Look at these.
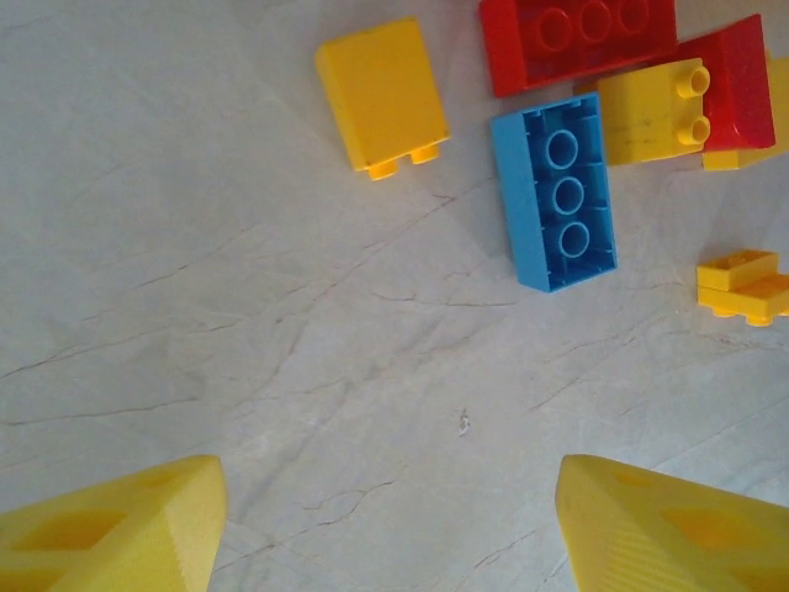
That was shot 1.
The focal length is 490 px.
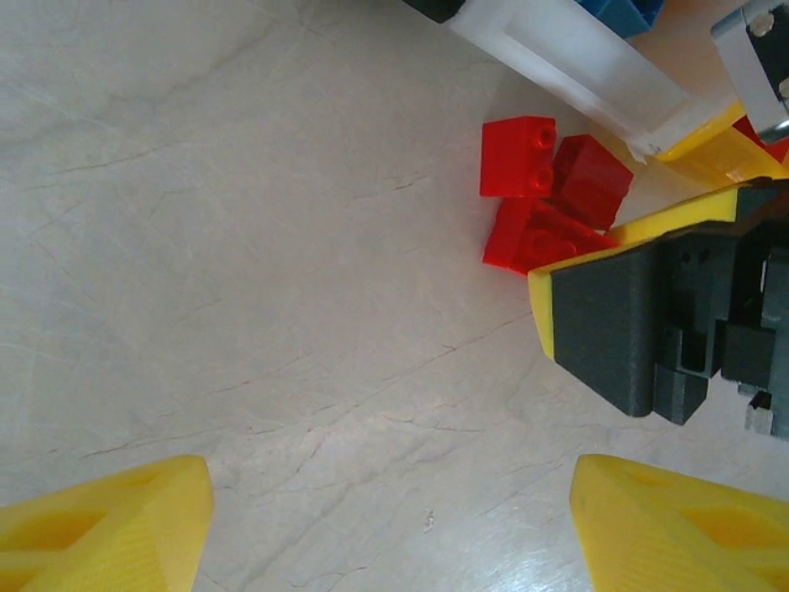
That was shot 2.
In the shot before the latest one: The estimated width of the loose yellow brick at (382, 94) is 0.03 m.
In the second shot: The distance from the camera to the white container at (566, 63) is 0.18 m.
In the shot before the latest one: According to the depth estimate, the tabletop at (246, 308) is 0.16 m from the camera.
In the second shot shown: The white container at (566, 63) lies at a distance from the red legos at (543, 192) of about 0.05 m.
